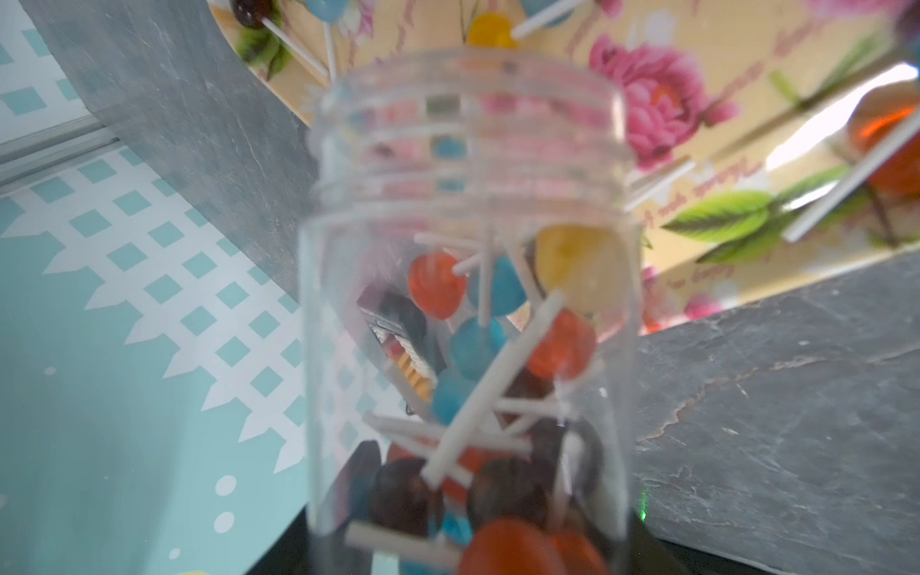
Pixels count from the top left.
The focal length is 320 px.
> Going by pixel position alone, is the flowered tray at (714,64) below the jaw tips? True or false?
False.
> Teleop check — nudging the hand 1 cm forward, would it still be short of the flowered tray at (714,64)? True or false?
True.
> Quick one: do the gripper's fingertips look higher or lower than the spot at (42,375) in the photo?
Lower.
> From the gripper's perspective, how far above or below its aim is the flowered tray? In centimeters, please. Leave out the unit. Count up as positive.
9.6
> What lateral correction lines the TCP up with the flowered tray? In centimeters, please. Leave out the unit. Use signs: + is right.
5.7
